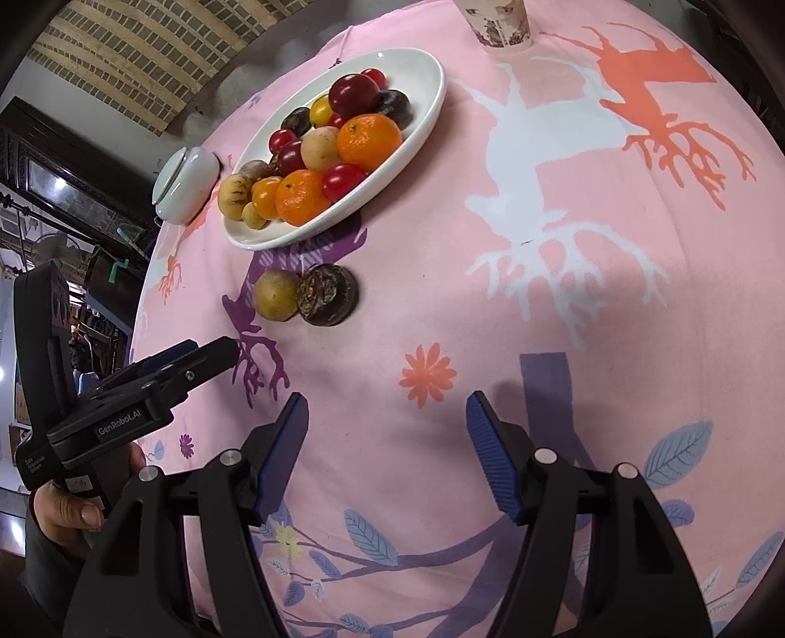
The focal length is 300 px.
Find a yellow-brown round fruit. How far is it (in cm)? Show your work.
Location: (275, 294)
Opposite edges: (273, 321), (278, 269)
Apparent span = sqrt((278 - 273)^2 + (321 - 269)^2) = 52 px
Real span: about 3.7 cm
Depth = focal length * real span / apparent span = 300 * 3.7 / 52 = 21.3 cm
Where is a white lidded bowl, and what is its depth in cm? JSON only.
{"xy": [183, 184], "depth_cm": 34.5}
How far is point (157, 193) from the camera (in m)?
0.343
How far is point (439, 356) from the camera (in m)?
0.156
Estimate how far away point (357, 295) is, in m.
0.193
